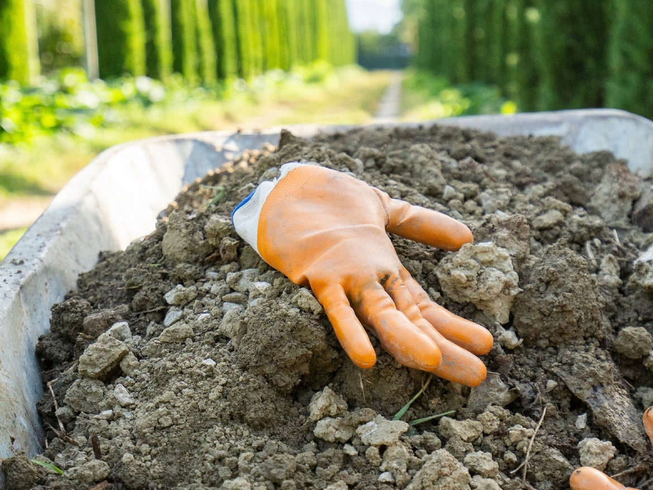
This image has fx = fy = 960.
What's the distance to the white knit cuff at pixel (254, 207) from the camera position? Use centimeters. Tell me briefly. 65.4 cm.
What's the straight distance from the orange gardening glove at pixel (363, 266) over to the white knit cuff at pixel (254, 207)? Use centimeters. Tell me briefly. About 10.8 cm.
